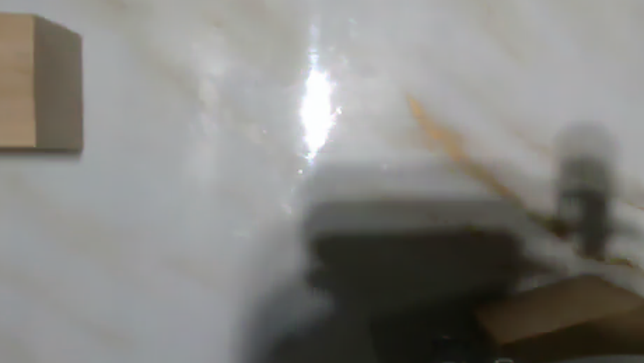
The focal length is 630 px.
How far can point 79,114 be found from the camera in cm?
27.8

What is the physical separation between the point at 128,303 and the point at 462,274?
14.8 cm

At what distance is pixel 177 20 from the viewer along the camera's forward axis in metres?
0.28

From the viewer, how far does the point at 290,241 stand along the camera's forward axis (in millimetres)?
280

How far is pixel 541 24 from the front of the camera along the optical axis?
0.923 ft

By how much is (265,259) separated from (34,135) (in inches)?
4.09

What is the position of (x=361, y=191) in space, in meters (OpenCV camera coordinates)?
(0.018, 0.004, 0.280)

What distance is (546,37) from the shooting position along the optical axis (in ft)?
0.92

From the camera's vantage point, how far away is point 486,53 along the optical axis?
281 mm

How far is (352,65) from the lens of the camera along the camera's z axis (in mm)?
282

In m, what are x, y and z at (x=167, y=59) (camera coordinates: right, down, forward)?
(-0.068, -0.053, 0.283)

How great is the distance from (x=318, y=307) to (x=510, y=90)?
0.13 metres

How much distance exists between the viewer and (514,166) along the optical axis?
27.9 cm

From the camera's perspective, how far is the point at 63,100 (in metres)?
0.26

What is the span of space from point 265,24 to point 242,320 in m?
0.13

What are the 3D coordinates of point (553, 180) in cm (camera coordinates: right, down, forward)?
(10.3, -0.1, 27.9)

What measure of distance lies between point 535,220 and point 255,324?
0.434ft

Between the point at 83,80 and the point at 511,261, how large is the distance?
204 millimetres
